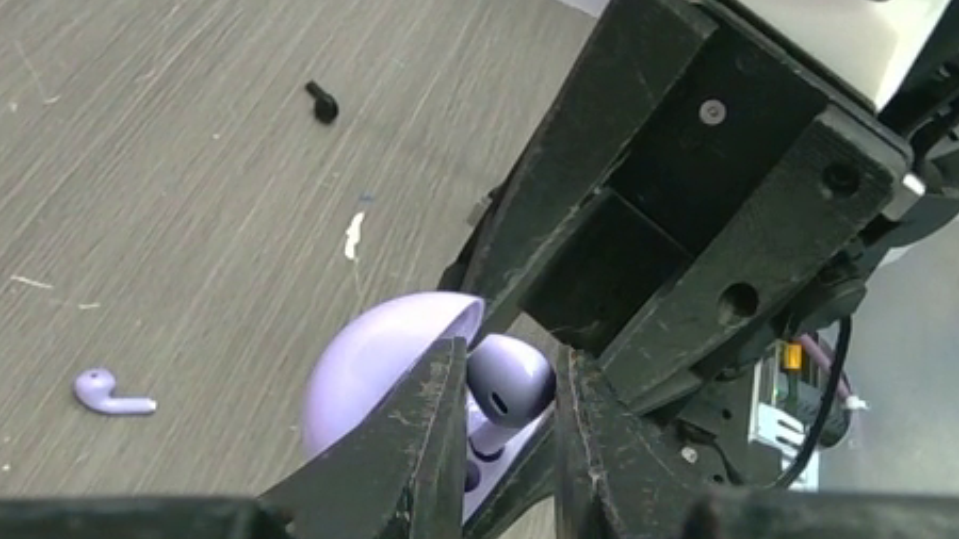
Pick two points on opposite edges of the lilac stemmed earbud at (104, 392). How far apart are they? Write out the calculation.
Physical size ~ 2.8 cm
Edge pixels: (77, 375), (136, 414)
Size in pixels = sqrt((136 - 77)**2 + (414 - 375)**2) = 71 px
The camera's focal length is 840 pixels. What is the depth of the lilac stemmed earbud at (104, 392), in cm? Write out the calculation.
Depth = focal length * physical size / size in pixels = 840 * 2.8 / 71 = 33.1 cm
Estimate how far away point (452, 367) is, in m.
0.129
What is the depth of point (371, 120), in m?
0.493
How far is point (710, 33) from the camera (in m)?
0.173
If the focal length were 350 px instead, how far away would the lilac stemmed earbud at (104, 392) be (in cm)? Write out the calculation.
Depth = focal length * physical size / size in pixels = 350 * 2.8 / 71 = 13.8 cm
